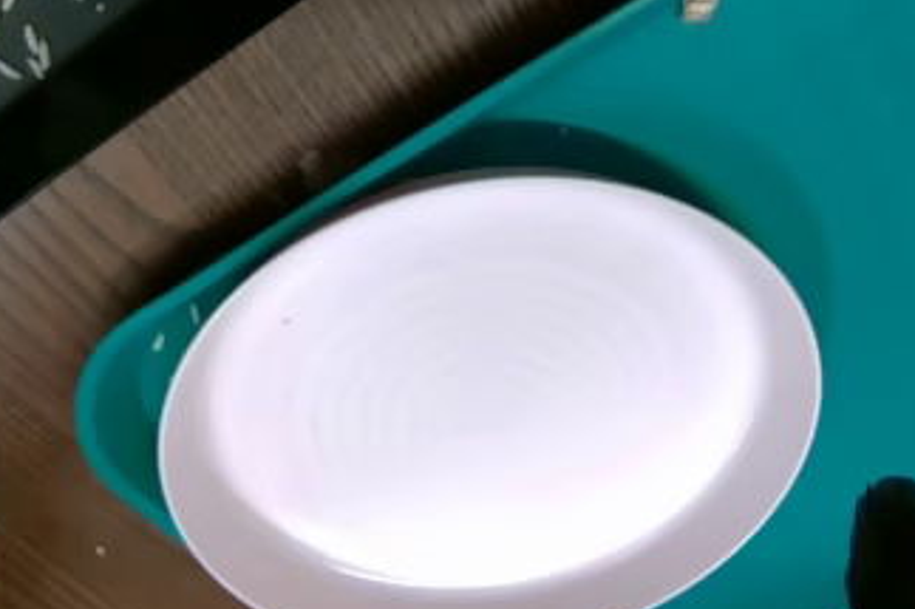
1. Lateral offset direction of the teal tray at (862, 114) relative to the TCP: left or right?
Right for the teal tray at (862, 114).
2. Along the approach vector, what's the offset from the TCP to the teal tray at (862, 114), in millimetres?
154 millimetres or so.
